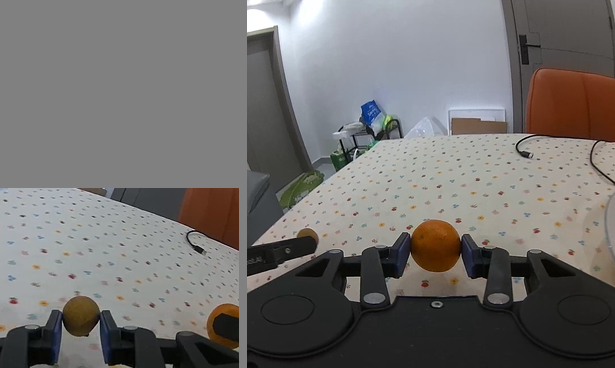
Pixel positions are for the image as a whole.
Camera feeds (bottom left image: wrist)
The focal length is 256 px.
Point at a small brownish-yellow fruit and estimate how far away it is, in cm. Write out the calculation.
Location: (80, 316)
Endpoints: (68, 331), (92, 299)
Span in pixels = sqrt((92 - 68)**2 + (331 - 299)**2) = 40 px
Real span ~ 2.3 cm
Depth = focal length * real span / span in pixels = 256 * 2.3 / 40 = 14.7 cm
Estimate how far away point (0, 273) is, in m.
0.222
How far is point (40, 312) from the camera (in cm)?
20.1
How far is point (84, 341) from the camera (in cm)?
18.9
